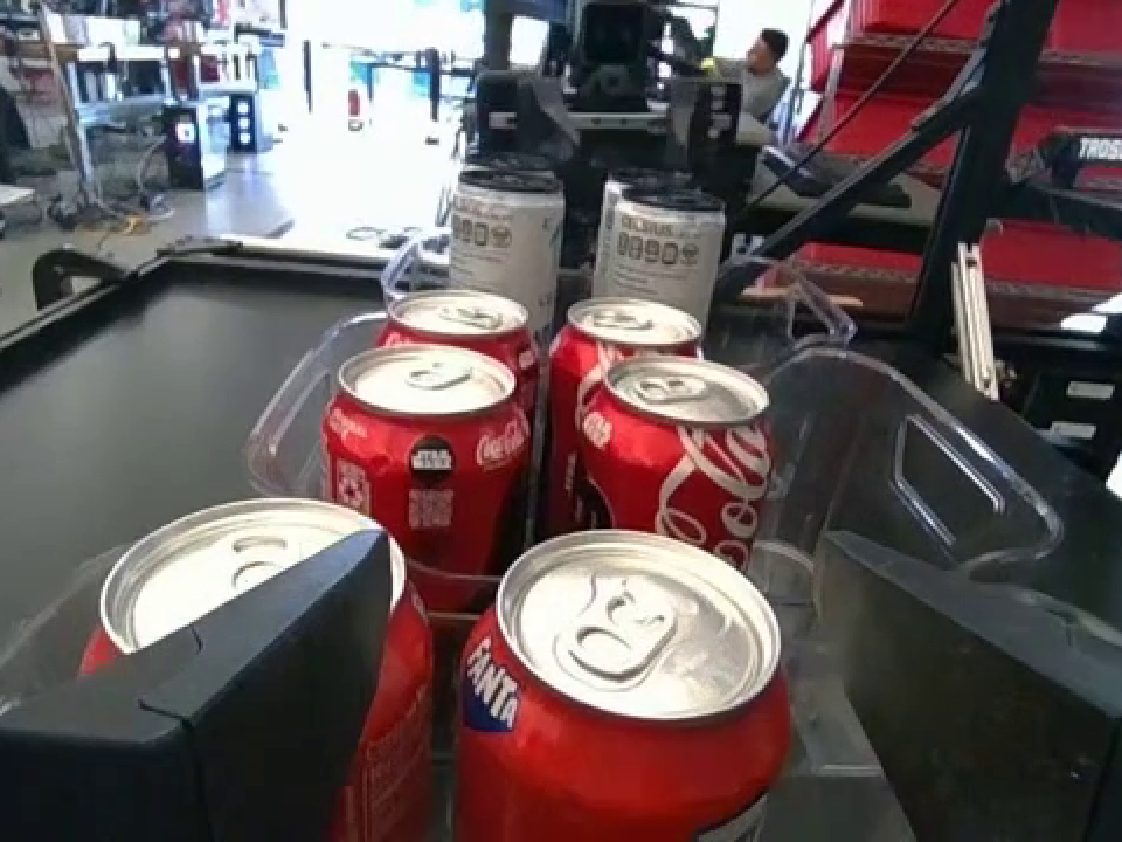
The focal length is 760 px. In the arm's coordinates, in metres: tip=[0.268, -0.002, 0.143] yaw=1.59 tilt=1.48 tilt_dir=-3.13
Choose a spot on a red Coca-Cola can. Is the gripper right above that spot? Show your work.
Red Coca-Cola can: at (625, 693)
Spot straight below the gripper: (598, 723)
Offset right in the image ≈ 0.004 m
Offset up in the image ≈ 0.004 m
Image right, in the arm's axes = (cos(yaw), sin(yaw)) = (cos(1.59), sin(1.59)) = (-0.019, 1.000)
Image up, in the arm's axes = (-sin(yaw), cos(yaw)) = (-1.000, -0.019)
Move = offset right * image right + offset up * image up = 0.004 * (-0.019, 1.000) + 0.004 * (-1.000, -0.019) = (-0.004, 0.004) m
Goal = tip + move = (0.268, -0.002) + (-0.004, 0.004) = (0.264, 0.002) m
Distance to move = sqrt((-0.004)^2 + 0.004^2) = 0.006 m
Lined up (within 0.02 m)? 0.006 < 0.02, so yes
